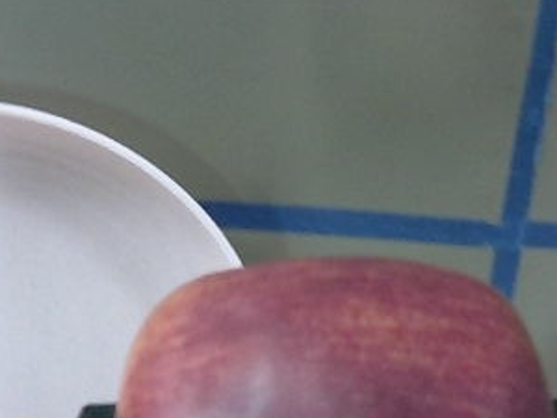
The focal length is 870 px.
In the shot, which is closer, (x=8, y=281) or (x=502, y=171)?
(x=8, y=281)

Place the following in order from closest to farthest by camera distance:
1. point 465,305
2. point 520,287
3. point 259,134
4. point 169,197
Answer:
point 465,305, point 169,197, point 259,134, point 520,287

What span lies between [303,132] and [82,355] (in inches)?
4.24

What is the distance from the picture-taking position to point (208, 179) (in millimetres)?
297

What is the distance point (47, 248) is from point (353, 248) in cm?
10.5

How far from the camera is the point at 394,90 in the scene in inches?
11.76

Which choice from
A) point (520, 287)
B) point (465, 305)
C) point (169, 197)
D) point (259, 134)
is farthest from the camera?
point (520, 287)

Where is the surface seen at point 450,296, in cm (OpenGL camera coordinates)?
(2.9, -1.5, -14.6)

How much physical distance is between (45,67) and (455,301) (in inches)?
7.29

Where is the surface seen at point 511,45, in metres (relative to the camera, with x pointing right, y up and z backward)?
(0.079, 0.056, -0.300)

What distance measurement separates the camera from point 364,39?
0.294 m

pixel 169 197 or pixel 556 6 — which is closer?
pixel 169 197

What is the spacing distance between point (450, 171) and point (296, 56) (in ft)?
0.222

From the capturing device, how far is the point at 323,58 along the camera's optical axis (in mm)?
294

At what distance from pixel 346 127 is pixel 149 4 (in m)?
0.077

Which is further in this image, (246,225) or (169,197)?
(246,225)

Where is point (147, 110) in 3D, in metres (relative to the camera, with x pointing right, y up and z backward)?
(-0.044, 0.033, -0.290)

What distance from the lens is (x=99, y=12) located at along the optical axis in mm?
283

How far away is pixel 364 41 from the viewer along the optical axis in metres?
0.294

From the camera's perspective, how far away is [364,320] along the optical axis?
0.137 m

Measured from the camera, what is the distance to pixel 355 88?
297 millimetres

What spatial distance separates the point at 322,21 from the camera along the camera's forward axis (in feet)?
0.956

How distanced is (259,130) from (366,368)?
0.173 metres
